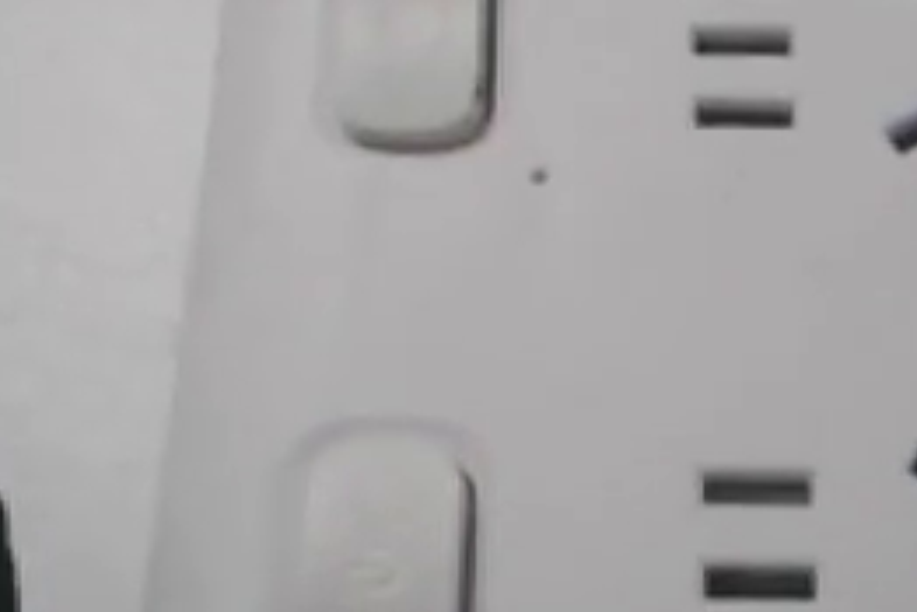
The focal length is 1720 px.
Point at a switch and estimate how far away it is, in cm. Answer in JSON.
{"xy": [386, 550], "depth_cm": 11.3}
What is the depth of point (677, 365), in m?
0.120
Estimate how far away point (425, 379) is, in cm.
11.9
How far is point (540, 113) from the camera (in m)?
0.128
